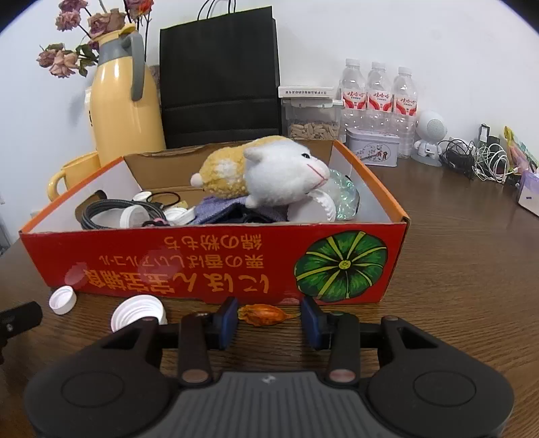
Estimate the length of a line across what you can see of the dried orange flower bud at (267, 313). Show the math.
True span ~ 1.4 cm
Edges: (267, 304), (267, 326)
Span in the image = 326 - 304 = 22 px
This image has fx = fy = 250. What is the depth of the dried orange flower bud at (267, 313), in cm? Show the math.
Depth = focal length * true span / span in the image = 250 * 1.4 / 22 = 15.9 cm
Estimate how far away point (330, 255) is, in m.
0.14
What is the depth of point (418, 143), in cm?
50.0
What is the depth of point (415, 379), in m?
0.05
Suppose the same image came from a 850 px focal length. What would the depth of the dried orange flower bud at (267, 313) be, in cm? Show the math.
Depth = focal length * true span / span in the image = 850 * 1.4 / 22 = 54.1 cm
